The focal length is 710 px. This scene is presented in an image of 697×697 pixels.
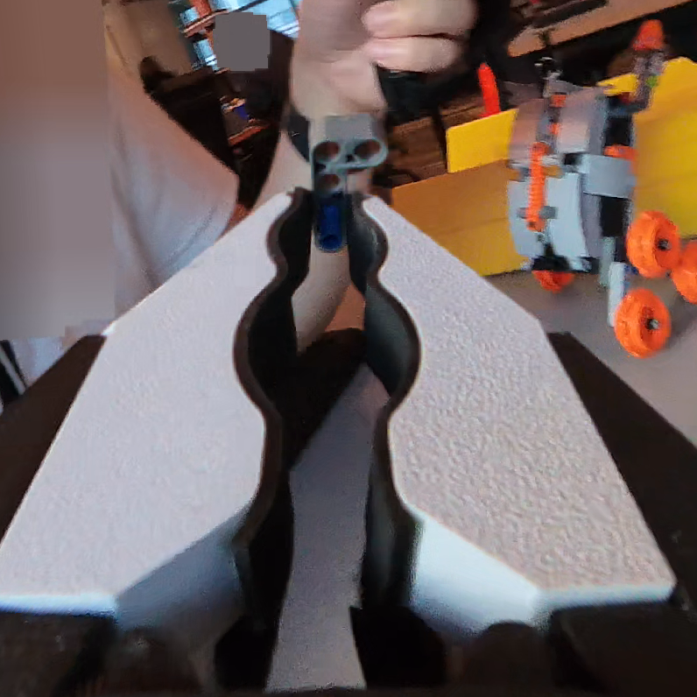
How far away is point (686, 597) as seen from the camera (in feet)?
0.222

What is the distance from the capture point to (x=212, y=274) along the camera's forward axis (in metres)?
0.106

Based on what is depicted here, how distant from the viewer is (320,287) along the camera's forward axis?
18.64 inches

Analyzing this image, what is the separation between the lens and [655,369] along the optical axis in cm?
41.1

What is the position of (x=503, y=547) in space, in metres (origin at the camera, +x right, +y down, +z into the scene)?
(0.015, 0.018, 0.071)

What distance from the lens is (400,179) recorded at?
13.575 ft

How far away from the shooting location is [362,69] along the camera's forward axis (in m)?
0.347

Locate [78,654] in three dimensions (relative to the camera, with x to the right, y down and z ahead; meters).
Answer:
(-0.023, 0.025, 0.064)

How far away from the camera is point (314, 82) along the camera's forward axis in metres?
0.373

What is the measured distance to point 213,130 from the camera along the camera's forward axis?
2.800 m

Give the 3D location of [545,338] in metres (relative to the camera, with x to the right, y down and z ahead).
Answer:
(0.026, -0.002, 0.095)

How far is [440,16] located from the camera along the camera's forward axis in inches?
11.76
